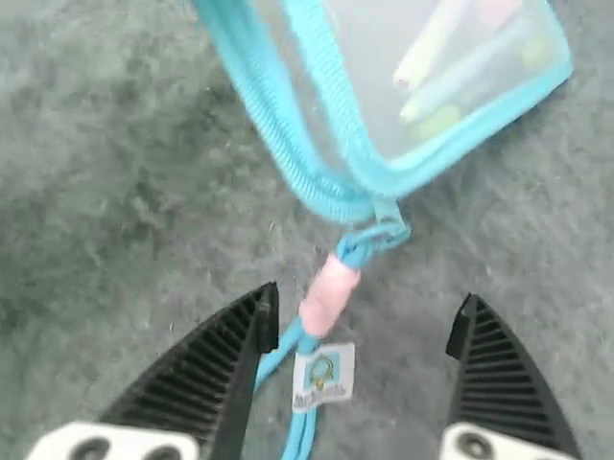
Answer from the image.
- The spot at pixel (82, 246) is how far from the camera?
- 195 millimetres.
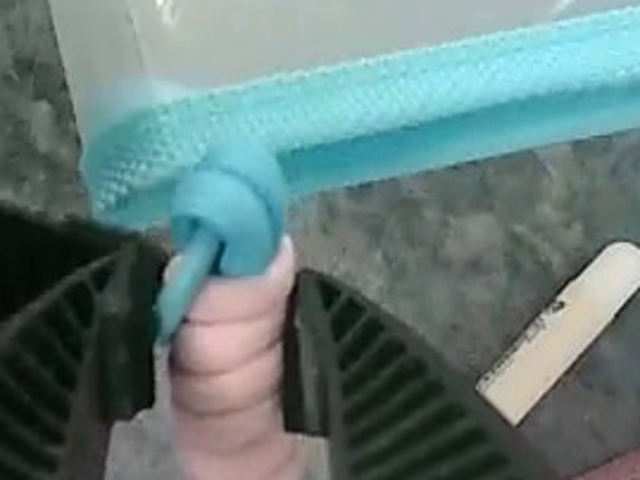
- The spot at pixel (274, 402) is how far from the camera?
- 129 millimetres.
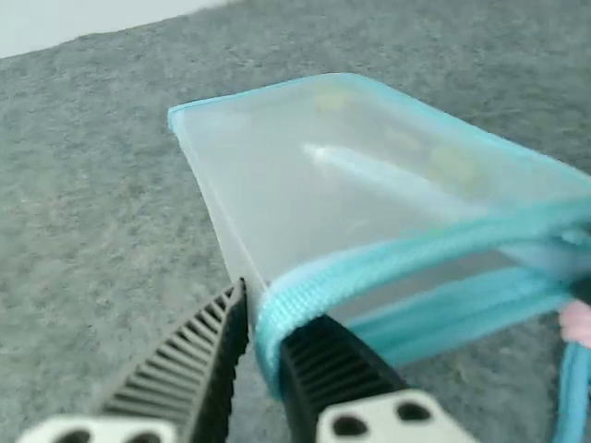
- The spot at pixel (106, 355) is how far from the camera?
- 192 millimetres.
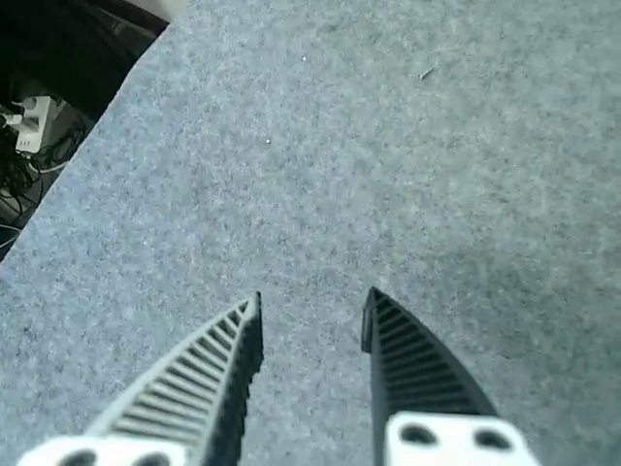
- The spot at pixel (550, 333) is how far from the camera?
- 222 millimetres.
